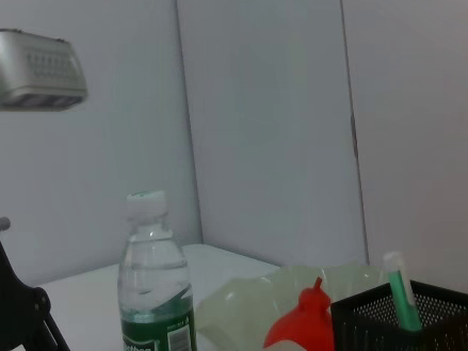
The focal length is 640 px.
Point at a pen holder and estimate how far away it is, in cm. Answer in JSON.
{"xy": [455, 319], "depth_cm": 38.8}
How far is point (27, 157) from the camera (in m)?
0.936
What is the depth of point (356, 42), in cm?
72.5
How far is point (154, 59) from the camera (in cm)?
104.5
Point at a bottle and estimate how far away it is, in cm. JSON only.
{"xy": [155, 287], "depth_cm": 50.8}
